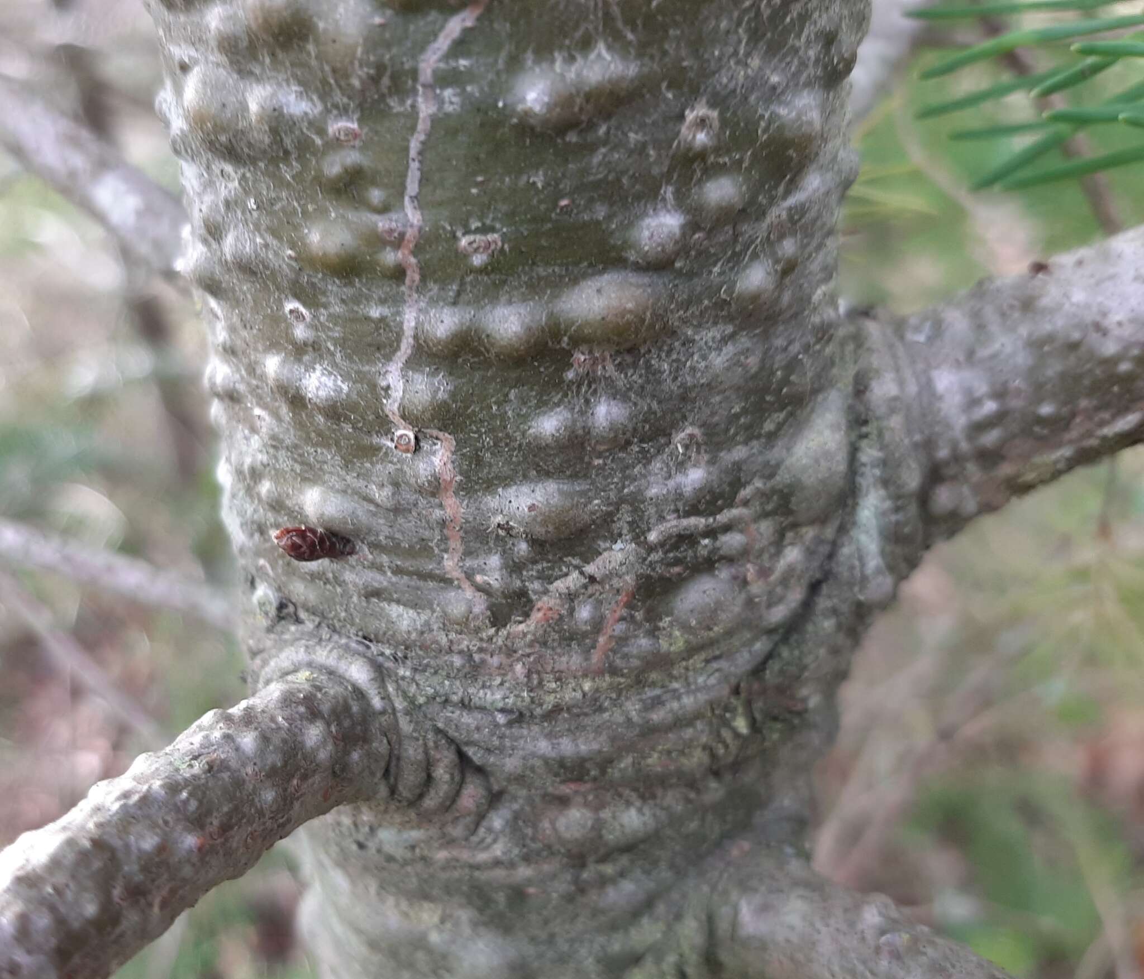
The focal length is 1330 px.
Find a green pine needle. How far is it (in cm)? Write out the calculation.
Pixel: (985, 95)
Edges: (915, 115), (1059, 71)
Apparent size = √((1059 − 915)² + (115 − 71)²) = 151 px
True size ≈ 1.8 cm
Distance = focal length × true size / apparent size = 1330 × 1.8 / 151 = 15.9 cm
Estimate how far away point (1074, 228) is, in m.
0.209
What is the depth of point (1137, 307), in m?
0.129
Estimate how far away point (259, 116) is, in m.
0.112
